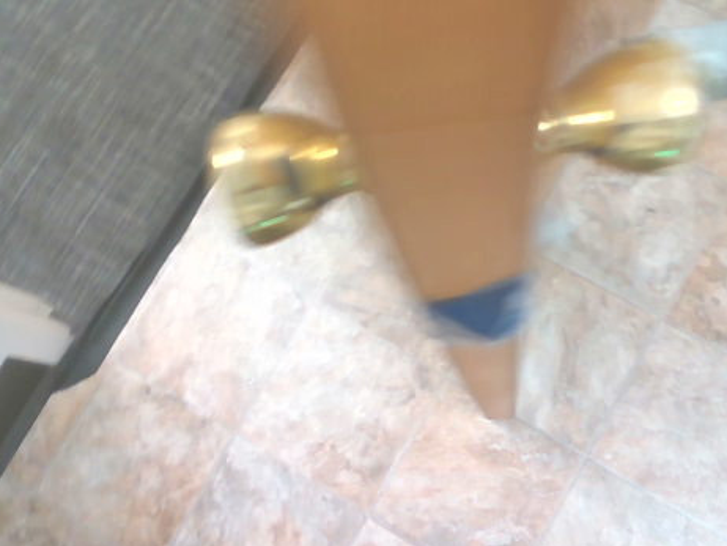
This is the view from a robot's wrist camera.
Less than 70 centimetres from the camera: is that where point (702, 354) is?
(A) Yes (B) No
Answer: B
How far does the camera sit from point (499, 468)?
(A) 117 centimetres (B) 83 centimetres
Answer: A
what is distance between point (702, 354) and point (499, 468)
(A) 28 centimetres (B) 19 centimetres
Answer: A
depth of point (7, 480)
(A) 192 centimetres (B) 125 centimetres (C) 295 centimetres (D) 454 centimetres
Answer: B
